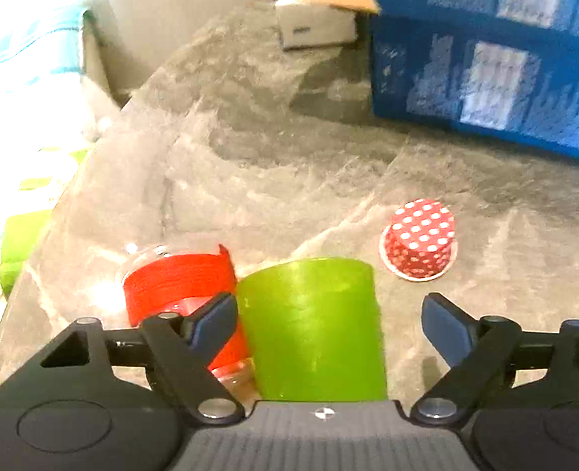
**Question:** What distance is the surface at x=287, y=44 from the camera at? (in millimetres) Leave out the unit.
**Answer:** 377

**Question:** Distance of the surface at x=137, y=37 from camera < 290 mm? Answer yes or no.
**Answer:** no

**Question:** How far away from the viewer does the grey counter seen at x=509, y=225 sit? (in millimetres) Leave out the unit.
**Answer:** 230

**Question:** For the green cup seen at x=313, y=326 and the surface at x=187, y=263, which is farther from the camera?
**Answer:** surface at x=187, y=263

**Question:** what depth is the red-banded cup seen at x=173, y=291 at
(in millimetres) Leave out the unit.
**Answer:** 178

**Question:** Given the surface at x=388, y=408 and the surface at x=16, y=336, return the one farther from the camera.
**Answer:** surface at x=16, y=336

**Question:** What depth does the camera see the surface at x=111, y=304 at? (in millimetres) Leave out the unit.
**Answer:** 257

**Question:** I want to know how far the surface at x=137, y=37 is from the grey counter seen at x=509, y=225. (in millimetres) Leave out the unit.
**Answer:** 698

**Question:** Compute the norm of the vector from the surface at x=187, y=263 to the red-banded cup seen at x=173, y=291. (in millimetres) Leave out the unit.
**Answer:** 16

